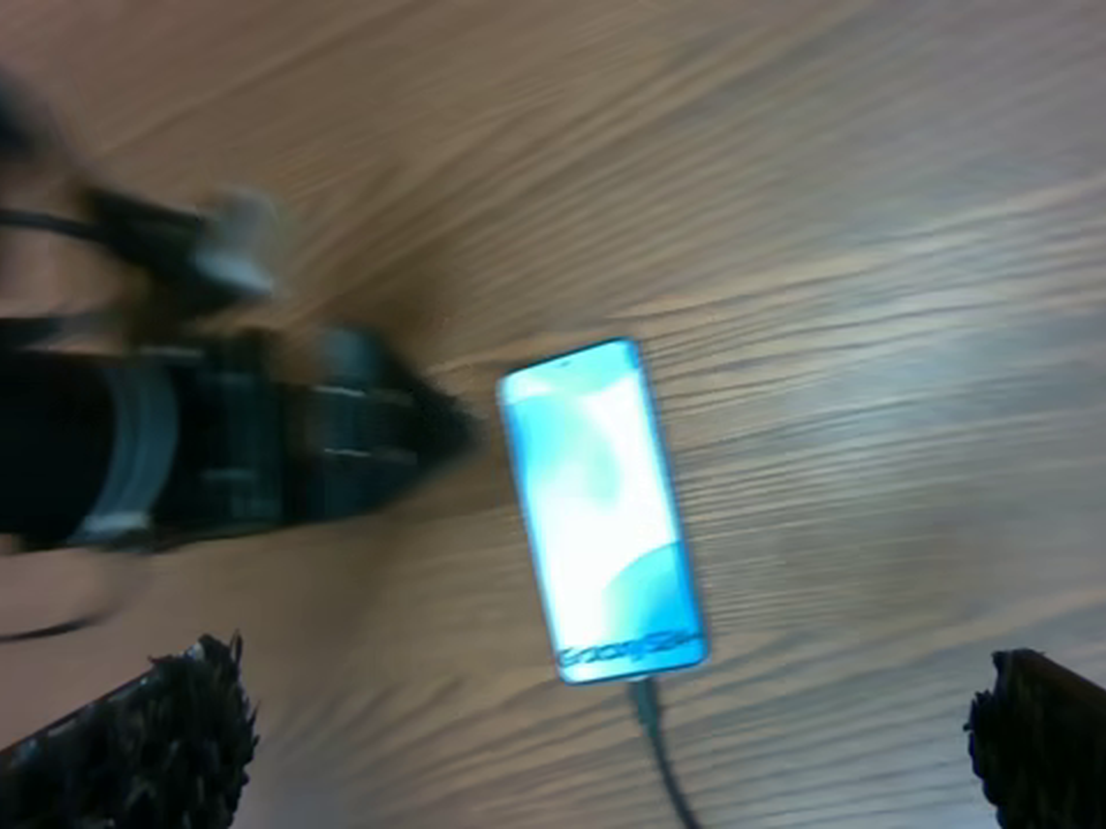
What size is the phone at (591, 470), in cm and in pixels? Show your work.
True span ~ 15.7 cm
Edges: (565, 355), (638, 676)
Span in the image = sqrt((638 - 565)**2 + (676 - 355)**2) = 329 px
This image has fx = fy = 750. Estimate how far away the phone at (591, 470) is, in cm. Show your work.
Distance from the camera = focal length * true span / span in the image = 750 * 15.7 / 329 = 35.8 cm
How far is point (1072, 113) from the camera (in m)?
0.31
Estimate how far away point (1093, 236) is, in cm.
30.5
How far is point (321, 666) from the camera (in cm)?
41.4
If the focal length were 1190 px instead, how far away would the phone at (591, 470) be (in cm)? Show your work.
Distance from the camera = focal length * true span / span in the image = 1190 * 15.7 / 329 = 56.8 cm
